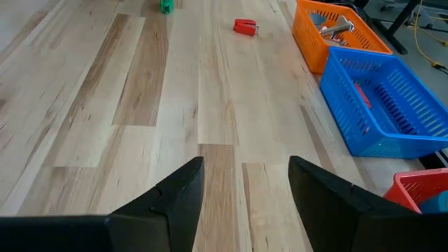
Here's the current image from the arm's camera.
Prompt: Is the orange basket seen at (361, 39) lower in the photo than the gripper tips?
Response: No.

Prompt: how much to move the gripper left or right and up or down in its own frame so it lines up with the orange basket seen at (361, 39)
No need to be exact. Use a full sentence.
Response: The in-plane displacement from the gripper axis to the orange basket seen at (361, 39) amounts to 21 cm to the right and 6 cm up.

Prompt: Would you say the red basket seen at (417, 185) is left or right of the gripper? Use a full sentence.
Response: With respect to the fingers, the red basket seen at (417, 185) is located on the right.

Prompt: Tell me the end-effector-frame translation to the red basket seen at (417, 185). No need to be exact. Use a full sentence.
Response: In the gripper's frame, the offset from the fingertips to the red basket seen at (417, 185) is 16 cm to the right, 6 cm down and 7 cm forward.

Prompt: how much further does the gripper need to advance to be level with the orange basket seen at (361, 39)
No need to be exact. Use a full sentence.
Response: Depth-wise, along the approach, the orange basket seen at (361, 39) lies in front of the fingers by 31 cm.

